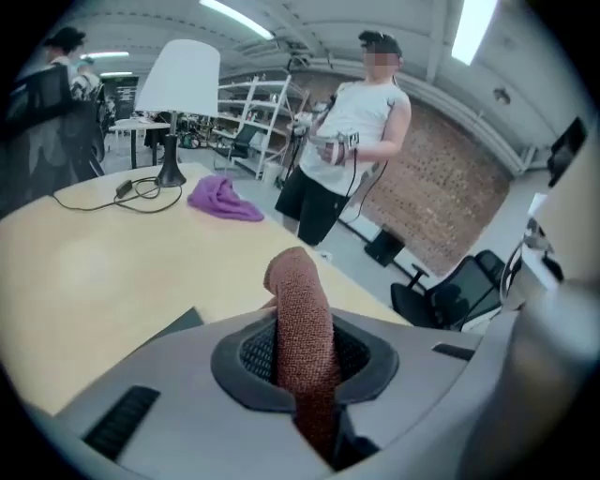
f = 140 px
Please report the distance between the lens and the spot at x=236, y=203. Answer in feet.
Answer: 1.1 ft.
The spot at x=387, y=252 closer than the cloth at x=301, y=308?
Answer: No.
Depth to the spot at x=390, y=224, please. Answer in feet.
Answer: 7.4 ft.
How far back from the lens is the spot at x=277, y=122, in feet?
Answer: 8.1 ft.
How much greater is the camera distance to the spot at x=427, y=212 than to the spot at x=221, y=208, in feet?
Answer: 5.1 ft.
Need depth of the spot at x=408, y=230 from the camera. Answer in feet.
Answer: 6.9 ft.
